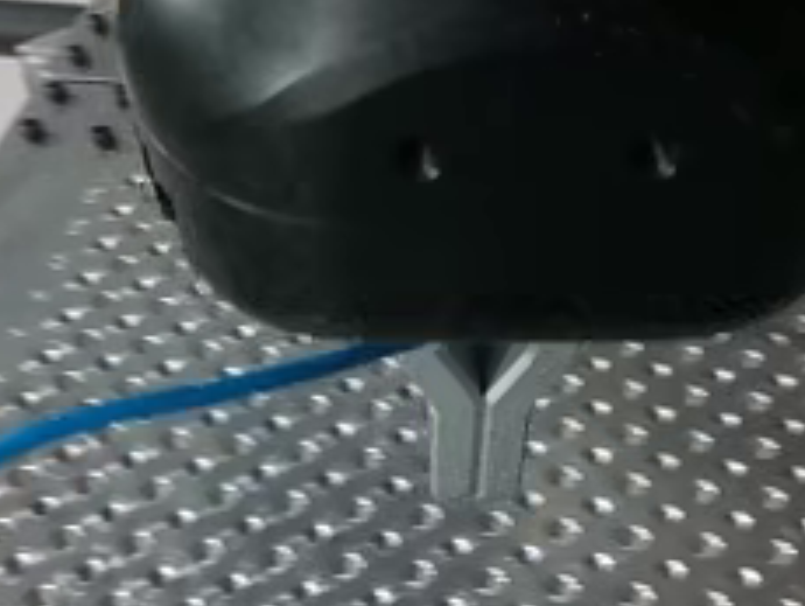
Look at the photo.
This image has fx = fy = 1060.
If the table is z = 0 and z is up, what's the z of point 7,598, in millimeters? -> Approximately 0 mm.
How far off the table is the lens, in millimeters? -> Approximately 247 mm.
